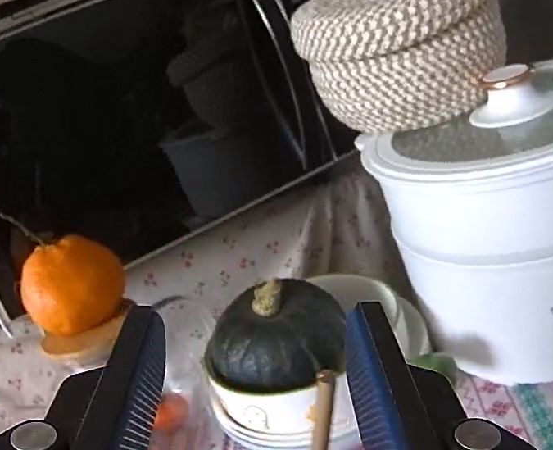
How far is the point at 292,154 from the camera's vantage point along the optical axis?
2.105ft

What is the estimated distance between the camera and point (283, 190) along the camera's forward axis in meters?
0.635

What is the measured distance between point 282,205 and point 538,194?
385 millimetres

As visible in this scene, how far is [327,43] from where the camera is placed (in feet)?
1.362

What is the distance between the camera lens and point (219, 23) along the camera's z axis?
22.58 inches

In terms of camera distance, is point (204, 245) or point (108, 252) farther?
point (204, 245)

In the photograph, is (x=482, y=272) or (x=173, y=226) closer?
(x=482, y=272)

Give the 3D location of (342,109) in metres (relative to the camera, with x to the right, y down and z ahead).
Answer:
(0.052, -0.090, 0.463)

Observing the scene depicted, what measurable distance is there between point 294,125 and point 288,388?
1.048ft

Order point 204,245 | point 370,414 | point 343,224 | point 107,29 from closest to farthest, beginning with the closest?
1. point 370,414
2. point 107,29
3. point 204,245
4. point 343,224

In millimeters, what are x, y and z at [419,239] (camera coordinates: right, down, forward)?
(97, 11, 402)

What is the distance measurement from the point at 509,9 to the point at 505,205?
43.4 cm

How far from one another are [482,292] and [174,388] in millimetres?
274

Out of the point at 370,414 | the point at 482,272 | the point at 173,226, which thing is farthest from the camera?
the point at 173,226

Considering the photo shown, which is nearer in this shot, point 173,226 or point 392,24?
point 392,24

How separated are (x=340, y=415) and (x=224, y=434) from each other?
0.135 metres

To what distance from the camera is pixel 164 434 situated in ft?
1.626

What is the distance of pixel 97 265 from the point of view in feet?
1.442

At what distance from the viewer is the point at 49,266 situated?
1.392 feet

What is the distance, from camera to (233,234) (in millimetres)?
661

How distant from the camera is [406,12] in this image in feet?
1.245

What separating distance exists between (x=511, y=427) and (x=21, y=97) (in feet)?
1.570

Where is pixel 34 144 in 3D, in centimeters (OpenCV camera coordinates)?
(-21.8, -6.9, 50.9)
